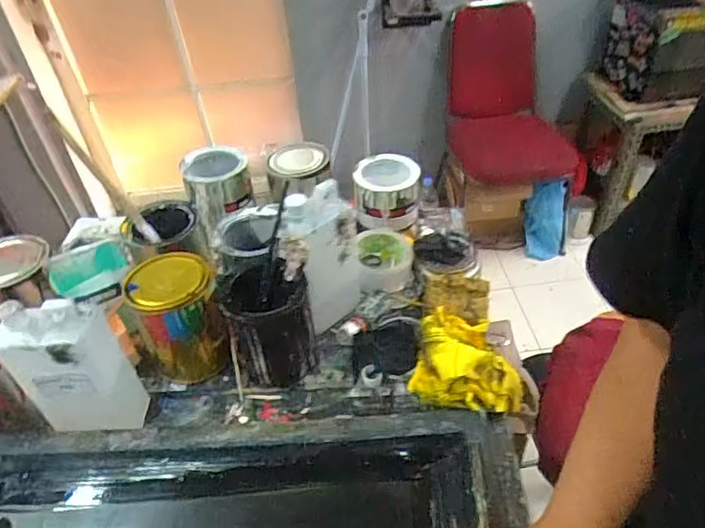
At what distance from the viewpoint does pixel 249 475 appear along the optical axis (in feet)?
2.14

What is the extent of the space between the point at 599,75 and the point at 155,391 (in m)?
2.03

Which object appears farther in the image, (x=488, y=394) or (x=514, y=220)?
(x=514, y=220)

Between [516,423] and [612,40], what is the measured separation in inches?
70.18

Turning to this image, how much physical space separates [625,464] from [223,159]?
73.8 centimetres

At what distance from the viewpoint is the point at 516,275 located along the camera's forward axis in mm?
2110

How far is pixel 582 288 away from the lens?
2.10 m

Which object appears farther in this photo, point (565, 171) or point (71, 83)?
point (565, 171)

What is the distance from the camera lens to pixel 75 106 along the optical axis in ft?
6.83

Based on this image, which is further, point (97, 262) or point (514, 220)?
point (514, 220)

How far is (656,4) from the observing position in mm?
1844

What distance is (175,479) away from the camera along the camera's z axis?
2.163 ft

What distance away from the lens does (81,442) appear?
2.147 ft

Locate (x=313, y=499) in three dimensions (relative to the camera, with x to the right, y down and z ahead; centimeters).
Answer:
(-4.5, 27.6, 63.4)

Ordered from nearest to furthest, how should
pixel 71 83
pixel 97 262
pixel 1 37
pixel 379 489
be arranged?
1. pixel 379 489
2. pixel 97 262
3. pixel 1 37
4. pixel 71 83

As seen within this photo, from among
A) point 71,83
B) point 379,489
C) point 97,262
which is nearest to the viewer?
point 379,489

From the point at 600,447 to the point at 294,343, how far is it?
0.39m

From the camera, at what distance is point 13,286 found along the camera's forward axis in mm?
725

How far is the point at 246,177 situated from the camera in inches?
35.84

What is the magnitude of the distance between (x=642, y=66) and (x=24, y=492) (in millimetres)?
2230

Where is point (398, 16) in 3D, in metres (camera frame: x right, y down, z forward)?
(0.162, -0.858, 1.854)

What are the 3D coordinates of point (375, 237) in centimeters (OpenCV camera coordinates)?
(3.9, -4.4, 86.8)

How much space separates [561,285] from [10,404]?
6.353 ft
